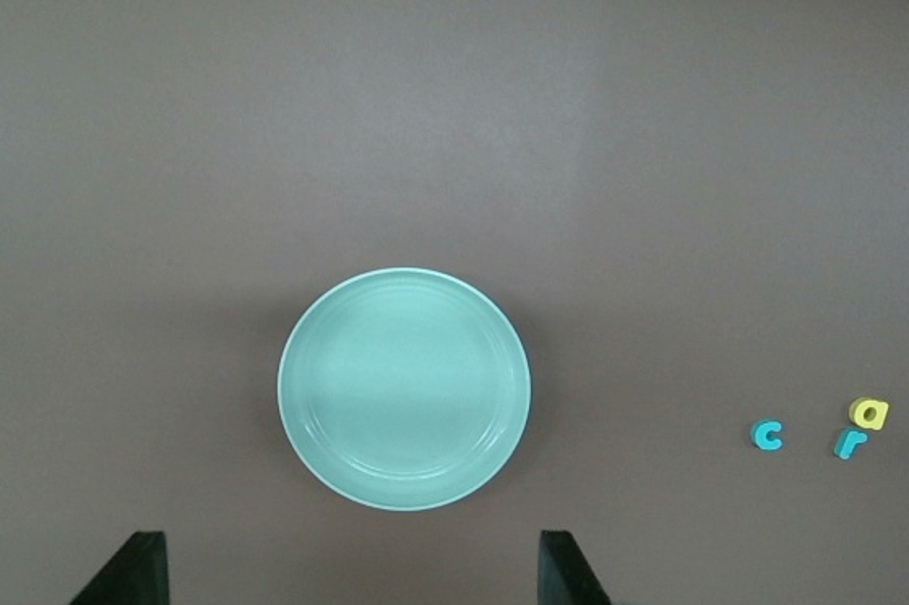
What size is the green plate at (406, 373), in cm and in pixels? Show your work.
Physical size ≈ 19.6 cm
Opposite edges: (278, 389), (529, 389)
Size in the image = 529 - 278 = 251 px
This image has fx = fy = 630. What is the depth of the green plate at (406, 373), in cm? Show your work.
Depth = focal length · physical size / size in the image = 630 · 19.6 / 251 = 49.2 cm
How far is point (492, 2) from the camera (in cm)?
46.9
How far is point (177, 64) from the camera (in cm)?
48.0
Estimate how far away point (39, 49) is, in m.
0.480
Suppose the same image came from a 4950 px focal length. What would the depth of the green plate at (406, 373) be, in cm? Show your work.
Depth = focal length · physical size / size in the image = 4950 · 19.6 / 251 = 386.5 cm
